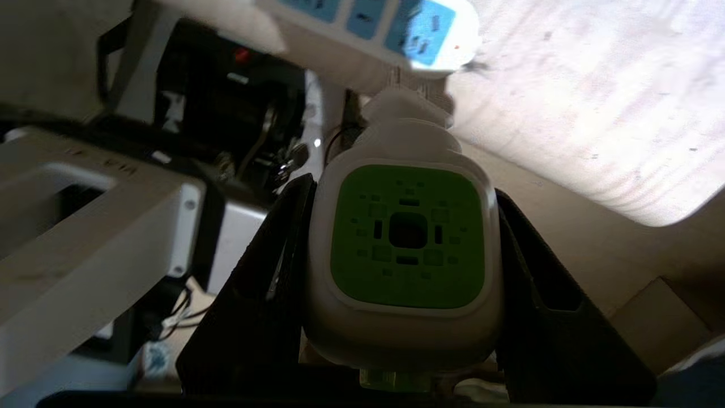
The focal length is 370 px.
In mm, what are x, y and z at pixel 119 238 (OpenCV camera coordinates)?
(-200, 27, 305)

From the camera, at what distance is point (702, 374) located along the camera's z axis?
1133 mm

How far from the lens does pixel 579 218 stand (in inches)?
50.09

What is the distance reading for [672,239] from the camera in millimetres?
1276

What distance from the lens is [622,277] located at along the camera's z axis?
54.77 inches

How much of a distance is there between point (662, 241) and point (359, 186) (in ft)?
5.274

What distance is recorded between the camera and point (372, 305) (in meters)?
0.080

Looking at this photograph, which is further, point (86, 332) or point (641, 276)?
point (641, 276)

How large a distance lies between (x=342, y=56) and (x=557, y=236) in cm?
129.6

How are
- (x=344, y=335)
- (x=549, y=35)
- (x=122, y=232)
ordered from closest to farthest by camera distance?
1. (x=344, y=335)
2. (x=549, y=35)
3. (x=122, y=232)

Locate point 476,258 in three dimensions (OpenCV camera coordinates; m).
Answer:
(0.027, 0.012, 0.085)

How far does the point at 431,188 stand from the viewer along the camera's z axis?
9.1 cm

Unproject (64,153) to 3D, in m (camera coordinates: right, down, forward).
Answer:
(-0.295, -0.052, 0.365)

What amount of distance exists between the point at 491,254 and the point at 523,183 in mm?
1245

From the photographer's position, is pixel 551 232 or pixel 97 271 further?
pixel 551 232

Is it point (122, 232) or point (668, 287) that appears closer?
point (122, 232)

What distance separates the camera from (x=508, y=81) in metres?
0.268

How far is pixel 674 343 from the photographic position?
1.301 meters

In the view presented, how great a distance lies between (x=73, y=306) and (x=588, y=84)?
1.348 ft

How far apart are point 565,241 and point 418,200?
144.5 centimetres

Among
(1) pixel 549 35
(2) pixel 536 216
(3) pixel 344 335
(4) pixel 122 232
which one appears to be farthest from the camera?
(2) pixel 536 216

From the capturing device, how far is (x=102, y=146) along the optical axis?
0.398 meters

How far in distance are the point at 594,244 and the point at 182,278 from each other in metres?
1.376
